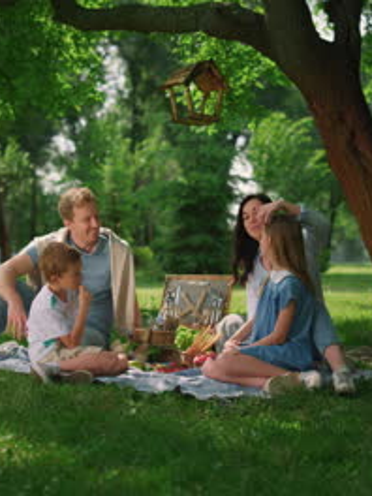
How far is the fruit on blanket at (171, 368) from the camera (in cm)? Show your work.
Opposite edges: (154, 369), (188, 365)
Physical size ≈ 30.0 cm
Size in the image = sqrt((188 - 154)^2 + (369 - 365)^2) = 34 px
Focal length ≈ 810 px
Distance = focal length * physical size / size in the image = 810 * 30.0 / 34 = 714.7 cm
